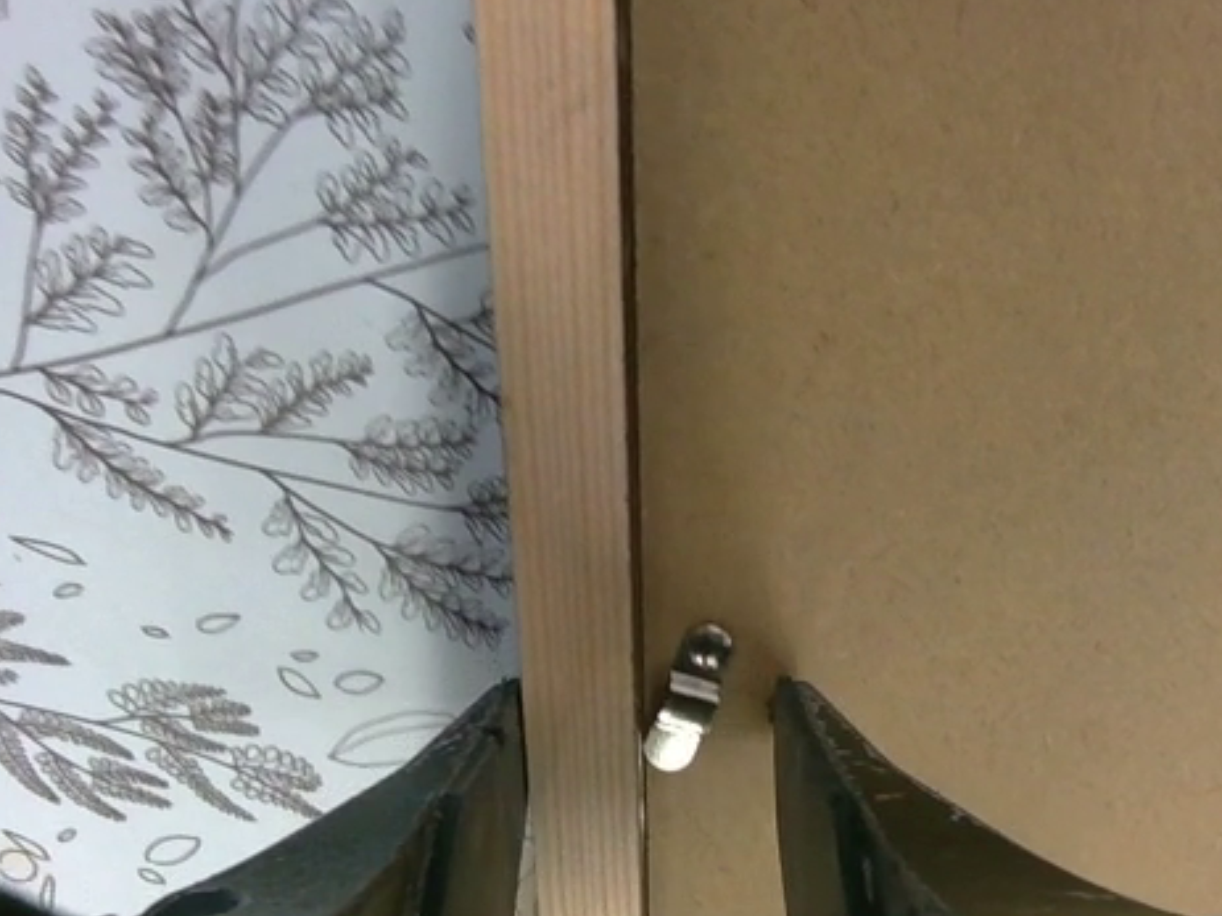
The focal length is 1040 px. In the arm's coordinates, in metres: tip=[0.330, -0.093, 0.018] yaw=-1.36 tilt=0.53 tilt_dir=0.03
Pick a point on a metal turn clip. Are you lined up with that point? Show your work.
Metal turn clip: at (687, 708)
Going straight down, the gripper lands at: (650, 713)
Error right in the image ≈ 0.005 m
Error up in the image ≈ 0.000 m
Image right, in the arm's axes = (cos(yaw), sin(yaw)) = (cos(-1.36), sin(-1.36)) = (0.209, -0.978)
Image up, in the arm's axes = (-sin(yaw), cos(yaw)) = (0.978, 0.209)
Move = error right · image right + error up · image up = 0.005 · (0.209, -0.978) + 0.000 · (0.978, 0.209) = (0.001, -0.005) m
Target = tip + move = (0.330, -0.093) + (0.001, -0.005) = (0.331, -0.098) m
Length of the move = √(0.001² + (-0.005)²) = 0.005 m
Lined up (within 0.02 m)? 0.005 < 0.02, so yes
